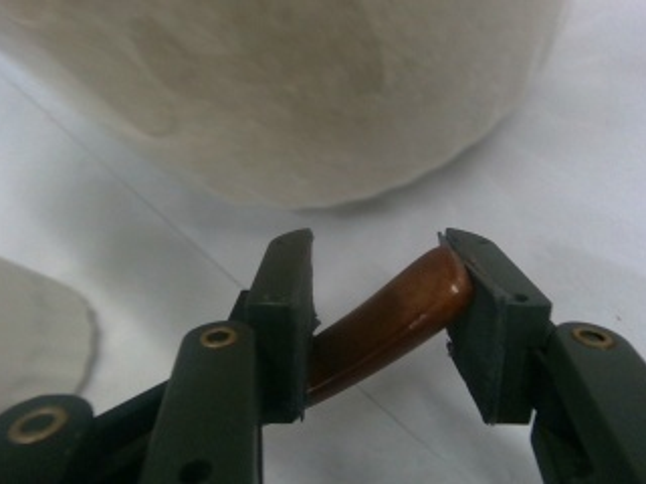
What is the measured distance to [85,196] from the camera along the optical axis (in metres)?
0.207

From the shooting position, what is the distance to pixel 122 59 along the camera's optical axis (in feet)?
0.264

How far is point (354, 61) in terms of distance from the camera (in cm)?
8.4

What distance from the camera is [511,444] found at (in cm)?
11.5

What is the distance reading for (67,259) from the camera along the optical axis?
7.70 inches

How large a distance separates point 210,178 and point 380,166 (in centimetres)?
4.8

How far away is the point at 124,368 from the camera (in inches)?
6.39

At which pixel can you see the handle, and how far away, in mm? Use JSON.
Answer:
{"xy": [386, 323], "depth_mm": 86}

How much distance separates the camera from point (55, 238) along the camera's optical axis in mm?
203

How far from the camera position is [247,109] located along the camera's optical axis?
92mm

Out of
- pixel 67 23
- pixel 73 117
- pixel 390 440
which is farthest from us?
pixel 73 117

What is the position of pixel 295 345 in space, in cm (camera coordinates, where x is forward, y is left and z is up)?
(7.5, 0.5, -1.8)

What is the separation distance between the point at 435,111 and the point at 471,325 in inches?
2.06

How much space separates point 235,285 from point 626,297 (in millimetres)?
124

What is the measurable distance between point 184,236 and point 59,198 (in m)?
0.081

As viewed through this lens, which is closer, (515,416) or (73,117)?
(515,416)

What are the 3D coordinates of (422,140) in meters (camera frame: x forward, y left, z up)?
(0.115, -0.026, 0.027)

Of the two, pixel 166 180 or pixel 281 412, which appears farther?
pixel 166 180
